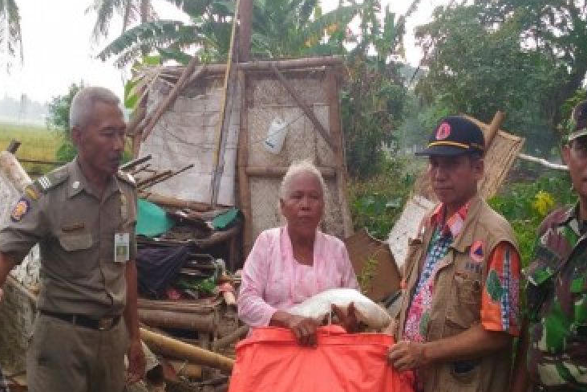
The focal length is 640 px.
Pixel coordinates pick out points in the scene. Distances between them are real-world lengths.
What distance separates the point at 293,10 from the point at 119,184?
9.44m

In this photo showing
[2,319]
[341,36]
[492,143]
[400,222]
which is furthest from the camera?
[341,36]

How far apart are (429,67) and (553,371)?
548 inches

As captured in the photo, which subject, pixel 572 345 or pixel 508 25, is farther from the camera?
pixel 508 25

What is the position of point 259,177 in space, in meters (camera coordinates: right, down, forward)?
(-0.41, -0.21, 7.59)

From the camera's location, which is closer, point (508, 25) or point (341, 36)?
point (341, 36)

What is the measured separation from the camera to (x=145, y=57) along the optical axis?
38.0ft

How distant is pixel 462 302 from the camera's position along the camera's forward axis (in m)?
2.17

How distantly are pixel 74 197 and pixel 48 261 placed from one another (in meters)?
0.31

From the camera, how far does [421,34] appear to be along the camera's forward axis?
53.5 ft

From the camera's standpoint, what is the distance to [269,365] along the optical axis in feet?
7.28

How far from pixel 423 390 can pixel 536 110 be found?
16.6m

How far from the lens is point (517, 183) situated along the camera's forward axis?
1308 cm

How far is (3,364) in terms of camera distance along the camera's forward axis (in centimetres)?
417

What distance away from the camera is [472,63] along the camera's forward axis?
14314 mm

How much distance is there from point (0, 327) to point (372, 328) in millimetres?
2798

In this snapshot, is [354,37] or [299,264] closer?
[299,264]

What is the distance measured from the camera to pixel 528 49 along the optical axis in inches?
638

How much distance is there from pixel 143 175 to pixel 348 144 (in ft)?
18.6

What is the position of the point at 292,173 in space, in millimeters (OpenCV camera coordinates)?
(-5, -95, 2674)

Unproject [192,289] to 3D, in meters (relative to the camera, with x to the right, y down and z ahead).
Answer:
(-0.87, 0.81, 5.46)

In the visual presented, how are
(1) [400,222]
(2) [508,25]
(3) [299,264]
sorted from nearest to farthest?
(3) [299,264]
(1) [400,222]
(2) [508,25]

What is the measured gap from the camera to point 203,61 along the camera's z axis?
11291mm
